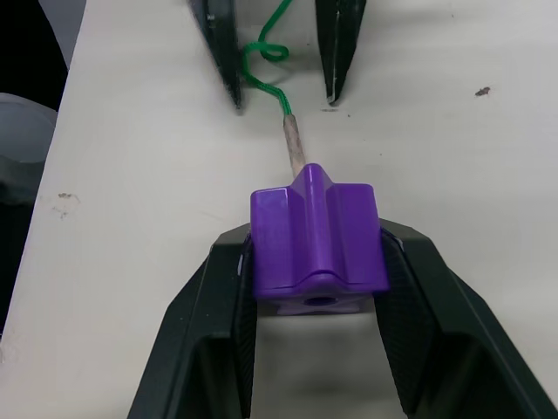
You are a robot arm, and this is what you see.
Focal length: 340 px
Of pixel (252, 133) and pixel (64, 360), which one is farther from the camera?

pixel (252, 133)

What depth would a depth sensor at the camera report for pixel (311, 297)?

0.08 m

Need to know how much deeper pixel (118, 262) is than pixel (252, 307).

0.02 m

